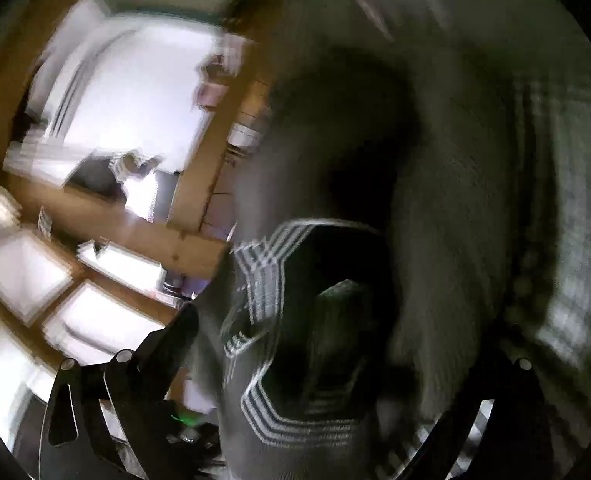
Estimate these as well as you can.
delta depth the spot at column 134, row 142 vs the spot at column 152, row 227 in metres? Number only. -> 0.96
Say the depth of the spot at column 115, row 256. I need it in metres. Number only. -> 1.49
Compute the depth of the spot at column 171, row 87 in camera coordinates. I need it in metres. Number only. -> 1.29
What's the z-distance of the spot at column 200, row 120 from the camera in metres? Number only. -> 1.46
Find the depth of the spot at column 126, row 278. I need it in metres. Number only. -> 1.56
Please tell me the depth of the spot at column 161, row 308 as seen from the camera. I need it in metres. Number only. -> 0.47
